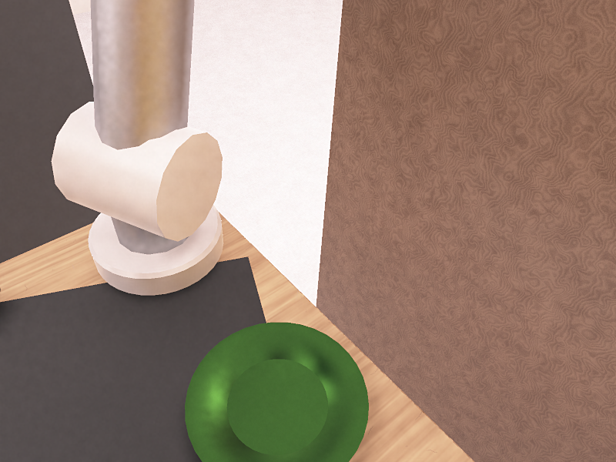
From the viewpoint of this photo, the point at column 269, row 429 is 430 millimeters away.
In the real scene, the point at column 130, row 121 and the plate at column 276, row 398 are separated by 276 millimeters, point to point.
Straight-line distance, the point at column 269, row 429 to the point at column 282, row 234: 1216 millimeters.
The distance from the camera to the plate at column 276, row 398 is 450 millimeters.
